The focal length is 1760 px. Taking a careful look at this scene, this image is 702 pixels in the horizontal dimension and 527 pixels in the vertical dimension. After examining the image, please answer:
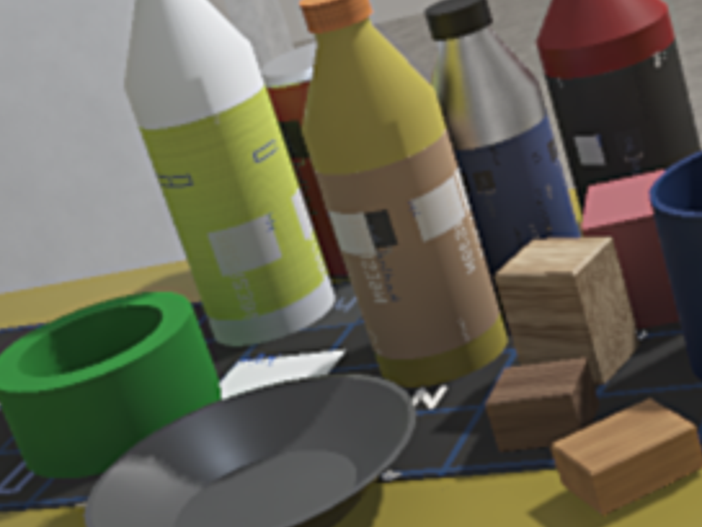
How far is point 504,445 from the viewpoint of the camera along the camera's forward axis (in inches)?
28.86

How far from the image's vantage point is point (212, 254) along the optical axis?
3.016 feet

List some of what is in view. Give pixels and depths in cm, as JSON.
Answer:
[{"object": "block", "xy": [543, 404], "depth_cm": 71.9}, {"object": "bottle", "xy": [396, 200], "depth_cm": 78.7}]

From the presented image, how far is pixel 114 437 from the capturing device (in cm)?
83.4

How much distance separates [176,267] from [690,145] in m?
0.351

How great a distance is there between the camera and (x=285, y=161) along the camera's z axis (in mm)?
926

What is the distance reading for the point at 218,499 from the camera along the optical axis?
76.6 centimetres

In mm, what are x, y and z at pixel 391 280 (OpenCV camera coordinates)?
(18, 8, 802)

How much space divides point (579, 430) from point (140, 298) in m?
0.281

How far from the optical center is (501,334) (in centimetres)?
83.3

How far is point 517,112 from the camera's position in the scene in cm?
82.0

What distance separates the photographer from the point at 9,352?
0.891 metres

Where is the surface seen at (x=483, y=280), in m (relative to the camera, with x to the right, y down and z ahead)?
(0.062, 0.008, 0.820)

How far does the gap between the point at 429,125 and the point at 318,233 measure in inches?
7.95
